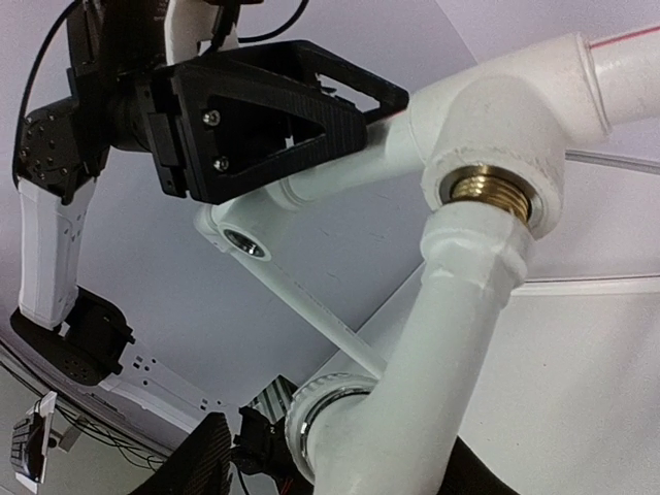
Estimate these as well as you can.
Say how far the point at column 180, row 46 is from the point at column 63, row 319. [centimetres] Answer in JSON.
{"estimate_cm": 32.8}
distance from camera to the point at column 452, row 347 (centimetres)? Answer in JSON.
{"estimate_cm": 6.2}
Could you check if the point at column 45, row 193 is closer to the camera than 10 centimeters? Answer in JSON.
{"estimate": false}
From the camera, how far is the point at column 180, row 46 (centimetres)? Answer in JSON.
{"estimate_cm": 14.2}
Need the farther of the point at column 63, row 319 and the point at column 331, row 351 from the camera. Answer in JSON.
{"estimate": "point at column 331, row 351"}
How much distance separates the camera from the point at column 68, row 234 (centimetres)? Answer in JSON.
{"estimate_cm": 26.2}
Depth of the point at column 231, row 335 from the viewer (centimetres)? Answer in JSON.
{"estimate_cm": 63.5}
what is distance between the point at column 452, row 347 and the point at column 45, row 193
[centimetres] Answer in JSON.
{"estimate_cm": 30.1}
